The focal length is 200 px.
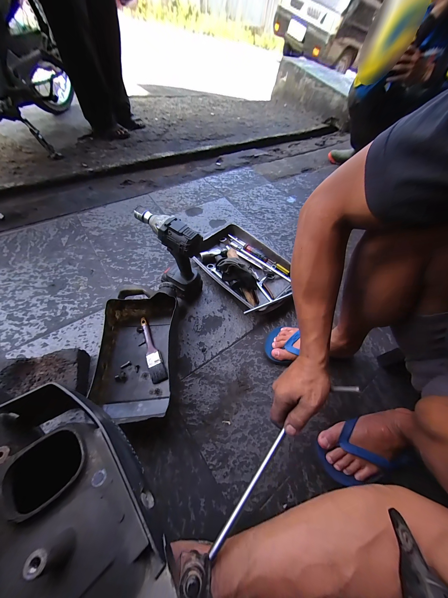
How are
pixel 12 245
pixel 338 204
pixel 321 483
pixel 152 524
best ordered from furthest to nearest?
pixel 12 245, pixel 321 483, pixel 152 524, pixel 338 204

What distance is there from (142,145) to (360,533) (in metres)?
1.718

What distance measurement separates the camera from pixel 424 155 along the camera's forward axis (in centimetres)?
16.9

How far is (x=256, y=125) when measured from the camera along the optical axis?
158.2cm

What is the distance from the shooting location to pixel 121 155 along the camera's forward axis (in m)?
1.117

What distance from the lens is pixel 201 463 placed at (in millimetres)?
420

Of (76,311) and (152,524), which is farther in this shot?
(76,311)

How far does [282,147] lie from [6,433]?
1.772m

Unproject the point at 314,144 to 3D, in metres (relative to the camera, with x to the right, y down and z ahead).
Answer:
(0.636, -1.092, 1.397)

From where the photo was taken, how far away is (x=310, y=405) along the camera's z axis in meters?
0.292

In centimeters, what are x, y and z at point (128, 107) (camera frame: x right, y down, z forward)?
(-68.3, -136.3, 141.1)

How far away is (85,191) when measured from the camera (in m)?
0.922

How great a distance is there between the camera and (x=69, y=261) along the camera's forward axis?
656 mm

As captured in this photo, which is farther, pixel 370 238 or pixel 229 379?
pixel 229 379

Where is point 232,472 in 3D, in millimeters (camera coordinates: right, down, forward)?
(19, 367, 419)

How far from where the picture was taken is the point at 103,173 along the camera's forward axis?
3.363 feet

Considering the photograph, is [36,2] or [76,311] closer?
[76,311]

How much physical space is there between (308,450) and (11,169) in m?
1.662

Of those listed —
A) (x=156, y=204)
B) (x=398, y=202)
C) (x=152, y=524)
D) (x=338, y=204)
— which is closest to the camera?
(x=398, y=202)

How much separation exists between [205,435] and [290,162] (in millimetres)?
1423

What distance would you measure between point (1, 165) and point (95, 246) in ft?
2.799

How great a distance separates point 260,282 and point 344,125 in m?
1.730

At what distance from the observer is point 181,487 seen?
397 millimetres
